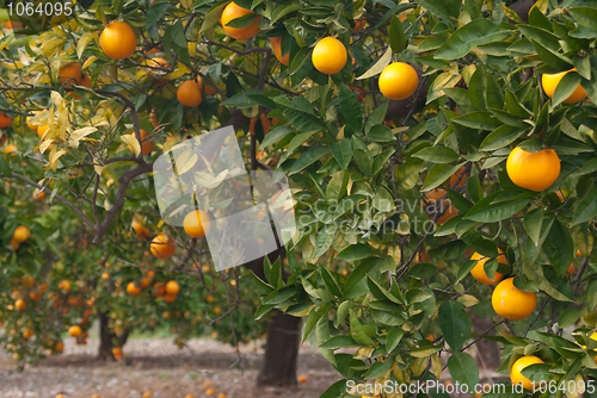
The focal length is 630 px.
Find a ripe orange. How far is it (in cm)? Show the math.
Pixel: (533, 168)
Edges: (506, 167), (559, 170)
Apparent size = √((559 - 506)² + (170 - 167)²) = 53 px
True size ≈ 6.9 cm
Distance = focal length × true size / apparent size = 630 × 6.9 / 53 = 82.0 cm
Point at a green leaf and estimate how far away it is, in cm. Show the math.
Pixel: (471, 38)
Edges: (436, 53), (500, 26)
Apparent size = √((500 - 436)² + (53 - 26)²) = 69 px
True size ≈ 10.0 cm
Distance = focal length × true size / apparent size = 630 × 10.0 / 69 = 91.3 cm
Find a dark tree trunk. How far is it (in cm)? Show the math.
Pixel: (278, 339)
Edges: (270, 253), (283, 385)
Apparent size = √((283 - 270)² + (385 - 253)²) = 133 px
True size ≈ 63.6 cm
Distance = focal length × true size / apparent size = 630 × 63.6 / 133 = 301.3 cm
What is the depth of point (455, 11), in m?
0.99
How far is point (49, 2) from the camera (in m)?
1.22
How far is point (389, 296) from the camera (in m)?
0.95
